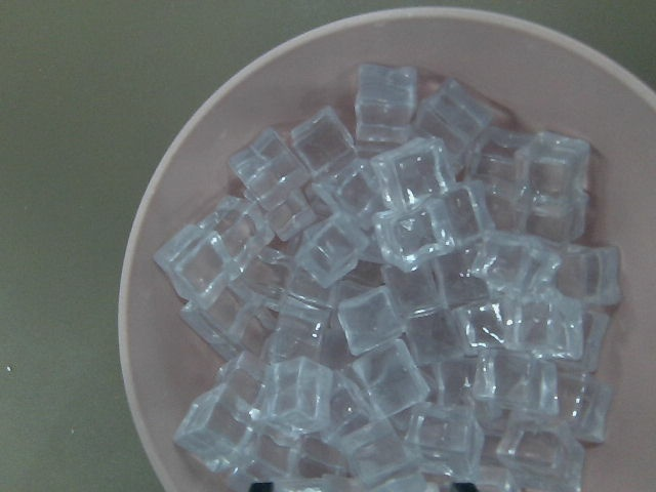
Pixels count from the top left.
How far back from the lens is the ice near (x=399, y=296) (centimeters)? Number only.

19.7

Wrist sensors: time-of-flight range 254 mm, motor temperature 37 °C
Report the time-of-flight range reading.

254 mm

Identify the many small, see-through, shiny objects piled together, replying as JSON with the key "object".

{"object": "clear ice cubes, real or imitation"}

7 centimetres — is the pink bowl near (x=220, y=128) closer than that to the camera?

no

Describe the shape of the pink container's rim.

The rim is round.

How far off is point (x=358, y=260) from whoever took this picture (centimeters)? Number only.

20.4

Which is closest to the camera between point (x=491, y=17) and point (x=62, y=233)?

point (x=491, y=17)

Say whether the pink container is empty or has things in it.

It has many clear pieces in it.

